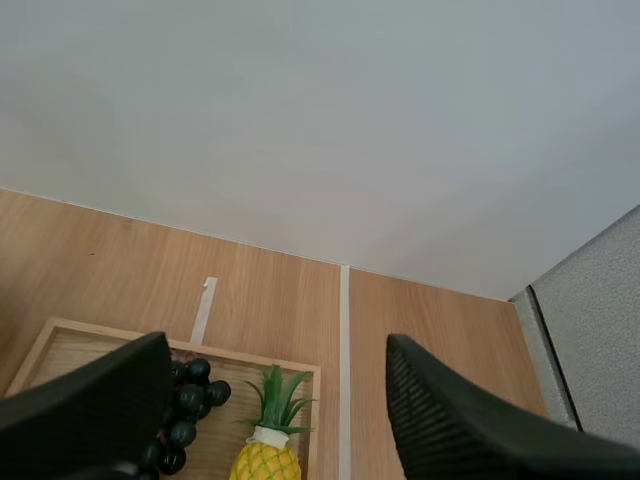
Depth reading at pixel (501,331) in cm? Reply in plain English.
It's roughly 53.5 cm from the lens.

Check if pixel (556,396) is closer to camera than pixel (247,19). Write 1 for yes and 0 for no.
0

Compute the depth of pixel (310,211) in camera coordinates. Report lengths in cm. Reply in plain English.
I'd estimate 44.1 cm.

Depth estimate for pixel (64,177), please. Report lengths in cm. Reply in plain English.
It's about 41.7 cm away.

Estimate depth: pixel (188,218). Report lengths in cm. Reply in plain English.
Roughly 46.0 cm from the viewpoint.

